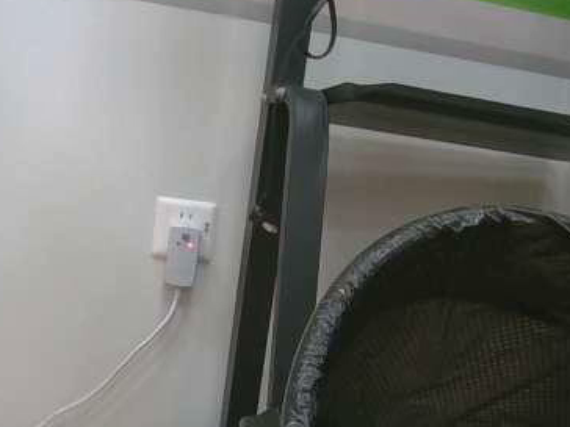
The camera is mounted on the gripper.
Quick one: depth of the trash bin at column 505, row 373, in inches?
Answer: 10
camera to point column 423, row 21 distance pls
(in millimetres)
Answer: 944
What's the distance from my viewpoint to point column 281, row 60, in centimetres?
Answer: 76
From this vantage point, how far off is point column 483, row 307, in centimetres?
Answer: 26
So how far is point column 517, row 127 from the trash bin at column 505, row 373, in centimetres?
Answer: 46
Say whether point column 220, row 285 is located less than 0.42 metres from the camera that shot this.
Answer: No.
